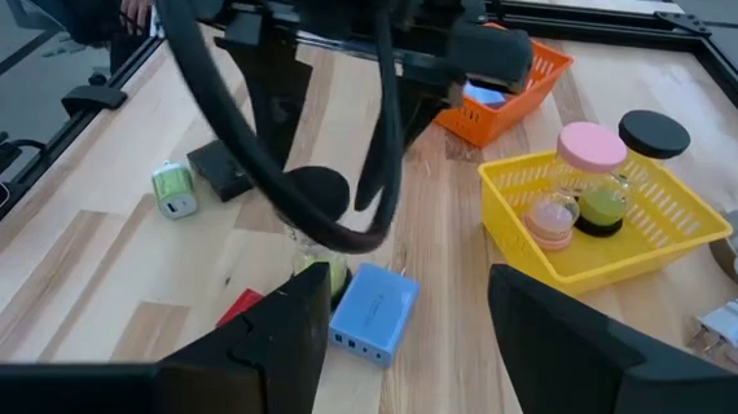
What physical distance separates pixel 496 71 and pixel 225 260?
244mm

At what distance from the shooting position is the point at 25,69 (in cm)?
187.4

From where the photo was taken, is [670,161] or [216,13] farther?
[670,161]

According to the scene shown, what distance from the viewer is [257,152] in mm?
88

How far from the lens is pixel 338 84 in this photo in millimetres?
495

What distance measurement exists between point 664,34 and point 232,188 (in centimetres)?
63.5

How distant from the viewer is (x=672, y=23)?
0.613m

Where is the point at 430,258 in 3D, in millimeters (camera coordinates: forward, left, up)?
(336, -49, -41)

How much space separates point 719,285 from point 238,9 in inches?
15.81

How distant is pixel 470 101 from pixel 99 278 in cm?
34.2

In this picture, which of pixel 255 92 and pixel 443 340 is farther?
pixel 443 340

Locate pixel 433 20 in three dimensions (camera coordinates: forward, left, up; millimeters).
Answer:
(189, -29, 84)

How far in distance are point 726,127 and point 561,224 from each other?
320 mm

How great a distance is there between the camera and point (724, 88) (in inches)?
20.98

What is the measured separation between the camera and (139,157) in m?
0.395

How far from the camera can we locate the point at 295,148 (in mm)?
417

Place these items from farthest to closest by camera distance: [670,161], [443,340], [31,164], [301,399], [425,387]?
[670,161], [31,164], [443,340], [425,387], [301,399]

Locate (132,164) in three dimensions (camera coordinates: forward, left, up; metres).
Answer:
(0.387, 0.218, 0.039)

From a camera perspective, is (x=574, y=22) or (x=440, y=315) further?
(x=574, y=22)

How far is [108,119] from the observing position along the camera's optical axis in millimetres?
428

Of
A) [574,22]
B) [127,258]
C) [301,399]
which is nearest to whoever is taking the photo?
[301,399]

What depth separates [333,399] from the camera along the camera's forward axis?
260mm

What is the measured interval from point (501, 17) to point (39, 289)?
0.618 meters
